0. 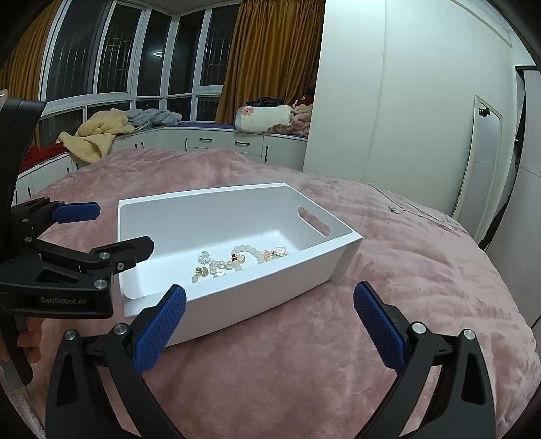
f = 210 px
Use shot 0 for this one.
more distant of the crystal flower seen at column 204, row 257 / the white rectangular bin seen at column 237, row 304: crystal flower
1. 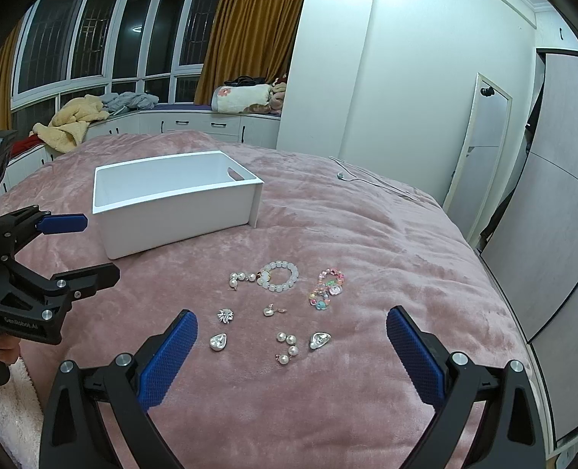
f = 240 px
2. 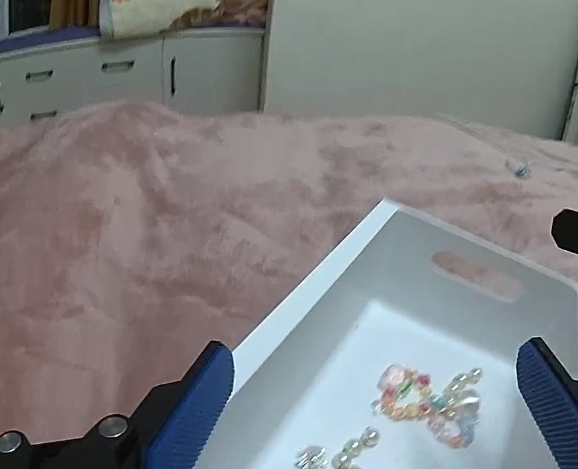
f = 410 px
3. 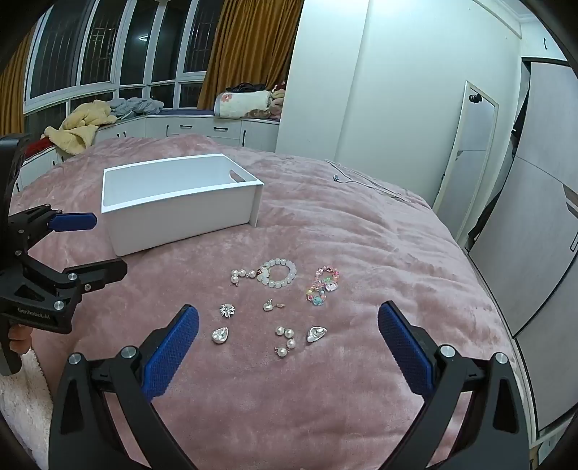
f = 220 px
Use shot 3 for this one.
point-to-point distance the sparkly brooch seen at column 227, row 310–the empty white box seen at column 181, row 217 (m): 0.17
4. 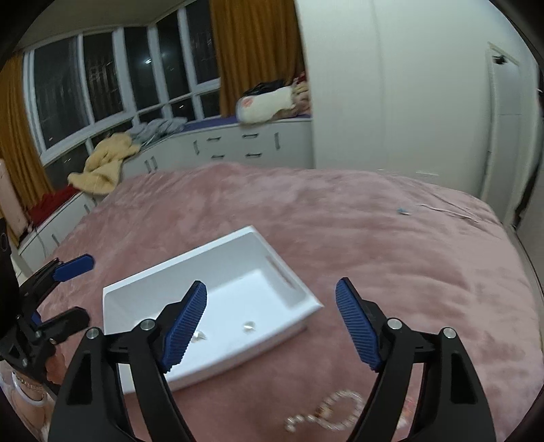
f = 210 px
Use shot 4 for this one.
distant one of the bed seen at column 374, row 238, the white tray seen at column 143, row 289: bed
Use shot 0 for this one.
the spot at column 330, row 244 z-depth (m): 0.24
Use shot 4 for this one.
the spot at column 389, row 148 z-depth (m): 0.99
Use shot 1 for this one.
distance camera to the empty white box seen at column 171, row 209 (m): 0.32
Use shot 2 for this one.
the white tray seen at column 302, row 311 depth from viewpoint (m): 0.20
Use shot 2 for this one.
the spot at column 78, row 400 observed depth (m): 0.23
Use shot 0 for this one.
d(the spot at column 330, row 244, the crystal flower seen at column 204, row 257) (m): 0.19
